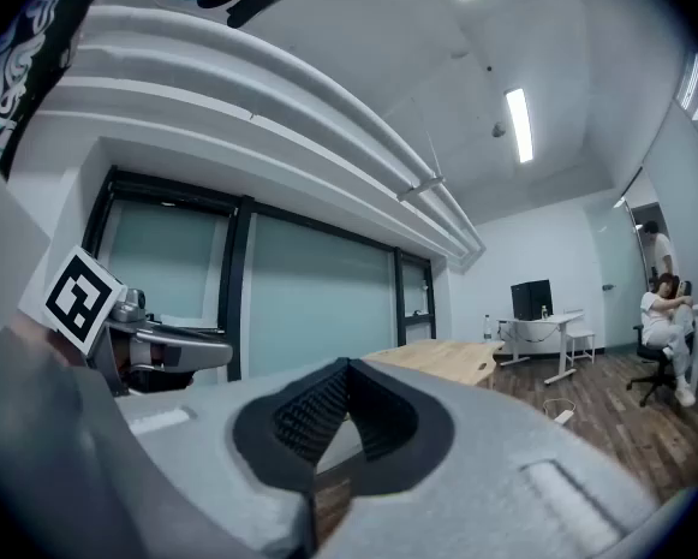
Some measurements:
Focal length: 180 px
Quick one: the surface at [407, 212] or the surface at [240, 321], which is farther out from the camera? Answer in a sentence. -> The surface at [407, 212] is further away.
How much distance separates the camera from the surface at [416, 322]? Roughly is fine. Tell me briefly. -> About 2.4 meters from the camera.
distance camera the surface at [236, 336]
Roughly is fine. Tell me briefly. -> 0.9 meters from the camera.
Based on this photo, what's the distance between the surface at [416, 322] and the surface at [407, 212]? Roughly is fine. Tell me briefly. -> Around 1.5 meters.
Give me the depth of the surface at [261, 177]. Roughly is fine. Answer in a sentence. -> It's roughly 0.9 meters from the lens.
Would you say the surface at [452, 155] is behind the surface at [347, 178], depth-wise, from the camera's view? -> Yes.
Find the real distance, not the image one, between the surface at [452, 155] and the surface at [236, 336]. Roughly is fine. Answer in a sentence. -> It comes to 3.6 meters.
